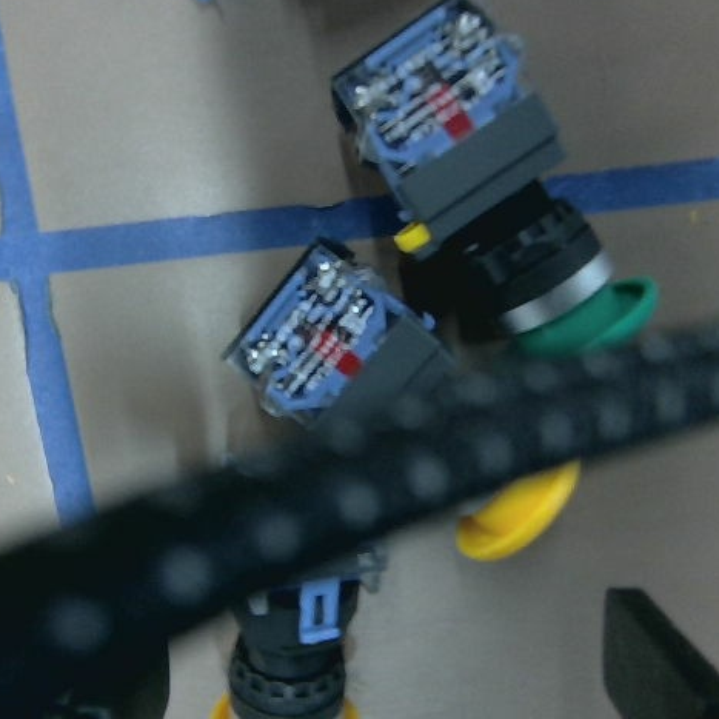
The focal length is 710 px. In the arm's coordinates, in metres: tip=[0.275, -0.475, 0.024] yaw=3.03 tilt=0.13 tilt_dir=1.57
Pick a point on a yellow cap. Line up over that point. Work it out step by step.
Yellow cap: at (524, 510)
Going straight down, the gripper lands at: (376, 588)
Offset right in the picture ≈ 0.029 m
Offset up in the picture ≈ 0.026 m
Picture right, in the arm's axes = (cos(yaw), sin(yaw)) = (cos(3.03), sin(3.03)) = (-0.994, 0.111)
Picture up, in the arm's axes = (-sin(yaw), cos(yaw)) = (-0.111, -0.994)
Move = offset right × picture right + offset up × picture up = 0.029 × (-0.994, 0.111) + 0.026 × (-0.111, -0.994) = (-0.032, -0.023) m
Goal = tip + move = (0.275, -0.475) + (-0.032, -0.023) = (0.243, -0.498) m
Length of the move = √((-0.032)² + (-0.023)²) = 0.039 m
Already lined up (within 0.02 m)? 0.039 ≥ 0.02, so no
